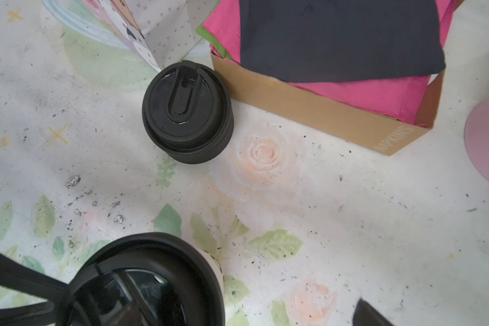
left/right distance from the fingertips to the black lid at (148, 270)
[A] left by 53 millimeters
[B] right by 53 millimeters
[A] left by 53 millimeters
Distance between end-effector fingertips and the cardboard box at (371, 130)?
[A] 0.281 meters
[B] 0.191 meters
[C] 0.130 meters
[B] 0.191 meters
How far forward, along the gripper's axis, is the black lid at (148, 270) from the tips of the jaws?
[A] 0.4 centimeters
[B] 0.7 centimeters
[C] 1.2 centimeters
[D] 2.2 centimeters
[D] 2.2 centimeters
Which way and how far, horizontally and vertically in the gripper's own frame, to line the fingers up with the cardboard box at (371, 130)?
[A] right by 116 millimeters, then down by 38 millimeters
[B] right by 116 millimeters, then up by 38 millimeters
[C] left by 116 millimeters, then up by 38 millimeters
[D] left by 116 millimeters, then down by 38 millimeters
[B] right by 116 millimeters, then up by 38 millimeters
